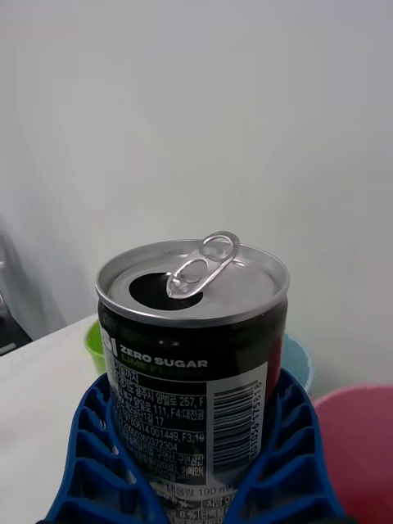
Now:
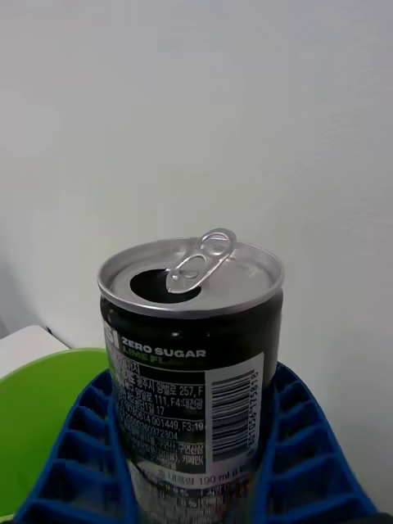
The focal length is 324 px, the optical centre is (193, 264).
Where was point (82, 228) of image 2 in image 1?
[153, 226]
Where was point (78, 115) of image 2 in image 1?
[158, 151]
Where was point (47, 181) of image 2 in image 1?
[130, 195]
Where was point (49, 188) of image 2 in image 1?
[130, 200]
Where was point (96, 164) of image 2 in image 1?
[168, 181]
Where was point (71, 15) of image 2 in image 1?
[160, 96]
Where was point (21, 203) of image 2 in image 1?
[105, 212]
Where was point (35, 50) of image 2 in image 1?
[133, 113]
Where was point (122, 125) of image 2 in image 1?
[187, 157]
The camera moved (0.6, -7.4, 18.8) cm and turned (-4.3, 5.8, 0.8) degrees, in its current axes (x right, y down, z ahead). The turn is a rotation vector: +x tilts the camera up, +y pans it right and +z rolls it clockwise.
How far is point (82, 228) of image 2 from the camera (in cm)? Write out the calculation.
In image 1: (153, 226)
Lens distortion: small
Corrected for the turn = (153, 226) rotated by (4.3, -5.8, -0.8) degrees = (118, 201)
Parallax in x = 118 − 82 = 36 px
Pixels from centre = 118 − 193 = -75 px
Depth = (focal length × move right − pixels from centre × move ahead) / parallax = (324 × 0.6 − (-75) × 18.8) / 36 = (194.4 − (-1410)) / 36 = 1604.4 / 36 = 44.6 cm
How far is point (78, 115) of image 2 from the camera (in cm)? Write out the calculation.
In image 1: (158, 151)
Lens distortion: small
Corrected for the turn = (158, 151) rotated by (4.3, -5.8, -0.8) degrees = (121, 121)
Parallax in x = 121 − 78 = 43 px
Pixels from centre = 121 − 193 = -72 px
Depth = (focal length × move right − pixels from centre × move ahead) / parallax = (324 × 0.6 − (-72) × 18.8) / 43 = (194.4 − (-1353.6)) / 43 = 1548 / 43 = 36.0 cm
